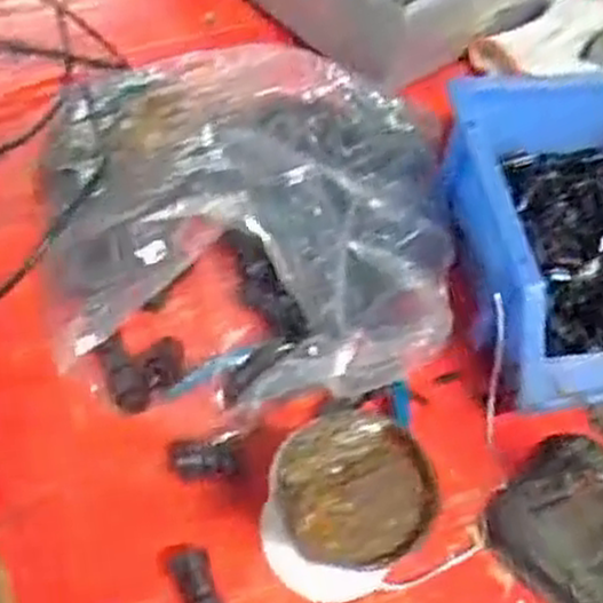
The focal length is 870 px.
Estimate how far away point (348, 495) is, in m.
0.357
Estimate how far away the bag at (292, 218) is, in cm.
46.4
